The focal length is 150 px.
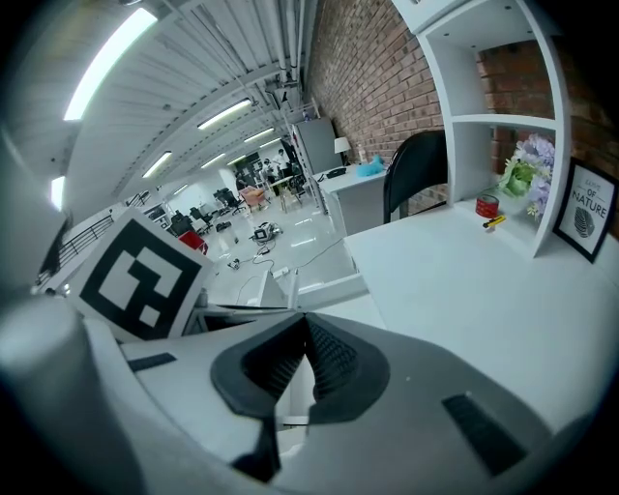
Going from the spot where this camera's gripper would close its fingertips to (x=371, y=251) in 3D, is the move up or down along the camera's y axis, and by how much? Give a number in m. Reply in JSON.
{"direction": "up", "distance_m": 0.031}

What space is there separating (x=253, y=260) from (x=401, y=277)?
6.729 feet

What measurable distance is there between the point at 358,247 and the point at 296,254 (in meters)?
1.472

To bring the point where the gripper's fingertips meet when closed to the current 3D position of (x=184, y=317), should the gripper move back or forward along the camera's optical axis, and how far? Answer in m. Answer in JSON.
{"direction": "back", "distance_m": 0.047}

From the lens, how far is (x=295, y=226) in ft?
8.158

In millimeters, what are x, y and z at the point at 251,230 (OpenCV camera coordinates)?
(-1269, -270, 3161)

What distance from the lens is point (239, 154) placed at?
11.766 feet

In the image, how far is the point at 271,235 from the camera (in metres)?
2.397

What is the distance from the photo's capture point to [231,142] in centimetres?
337.0

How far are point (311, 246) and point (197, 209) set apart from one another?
428.3cm

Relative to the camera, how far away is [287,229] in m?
2.520

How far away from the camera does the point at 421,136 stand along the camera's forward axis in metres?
0.278

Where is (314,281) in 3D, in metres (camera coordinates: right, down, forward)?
(0.059, 0.362, 1.319)

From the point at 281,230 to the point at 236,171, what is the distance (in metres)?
2.791

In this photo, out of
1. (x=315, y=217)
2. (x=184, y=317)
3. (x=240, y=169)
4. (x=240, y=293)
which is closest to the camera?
(x=184, y=317)

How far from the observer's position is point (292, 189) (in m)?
4.051

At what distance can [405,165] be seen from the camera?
320mm

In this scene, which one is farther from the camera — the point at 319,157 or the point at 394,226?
the point at 319,157

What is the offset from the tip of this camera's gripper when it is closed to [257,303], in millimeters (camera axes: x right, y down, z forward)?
(-117, 95, 226)

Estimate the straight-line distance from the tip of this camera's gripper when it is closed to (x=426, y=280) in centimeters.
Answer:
24.0

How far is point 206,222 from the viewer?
403.7 cm

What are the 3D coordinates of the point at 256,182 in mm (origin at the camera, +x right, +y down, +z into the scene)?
(-1505, -1762, 3966)

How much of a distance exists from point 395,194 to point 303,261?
53.14 inches

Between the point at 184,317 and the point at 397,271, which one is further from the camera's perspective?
the point at 397,271

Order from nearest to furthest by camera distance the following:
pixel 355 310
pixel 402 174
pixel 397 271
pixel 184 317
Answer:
pixel 184 317 < pixel 397 271 < pixel 402 174 < pixel 355 310

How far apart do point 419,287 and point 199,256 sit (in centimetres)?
29.7

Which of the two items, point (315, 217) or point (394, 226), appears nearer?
point (394, 226)
